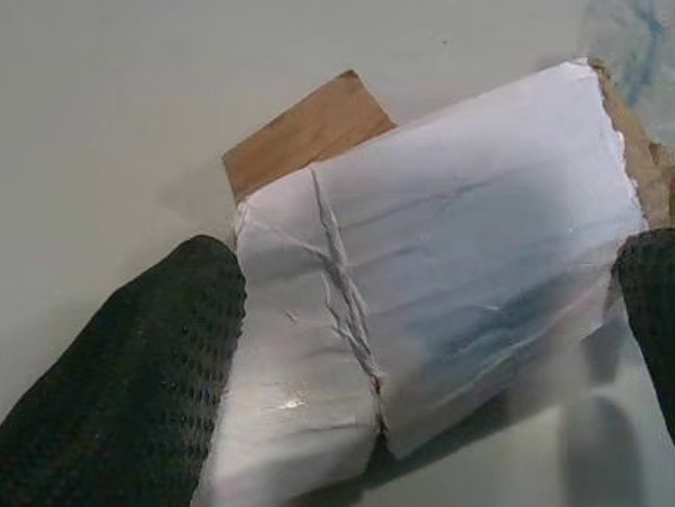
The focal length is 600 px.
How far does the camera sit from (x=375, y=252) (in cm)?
9.7

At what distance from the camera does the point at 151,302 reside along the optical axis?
7.7 centimetres

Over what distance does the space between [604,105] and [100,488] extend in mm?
98

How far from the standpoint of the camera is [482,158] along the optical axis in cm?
9.9

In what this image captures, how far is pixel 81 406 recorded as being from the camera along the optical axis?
6.5 cm

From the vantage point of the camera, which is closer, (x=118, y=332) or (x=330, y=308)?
(x=118, y=332)

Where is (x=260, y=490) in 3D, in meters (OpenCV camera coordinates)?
(-0.013, 0.039, 0.101)

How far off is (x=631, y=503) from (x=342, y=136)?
0.087 m

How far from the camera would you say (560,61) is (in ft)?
0.490

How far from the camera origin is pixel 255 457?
9.9 centimetres

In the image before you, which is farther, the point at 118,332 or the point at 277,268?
the point at 277,268

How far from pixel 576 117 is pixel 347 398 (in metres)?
0.063

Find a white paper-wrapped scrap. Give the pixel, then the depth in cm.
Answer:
(431, 291), 9.7 cm

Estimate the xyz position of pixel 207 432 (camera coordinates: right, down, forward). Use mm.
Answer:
(-18, 25, 87)

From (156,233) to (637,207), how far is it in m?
0.111

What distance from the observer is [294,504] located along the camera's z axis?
11.1cm

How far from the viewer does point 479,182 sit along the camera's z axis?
9.8cm
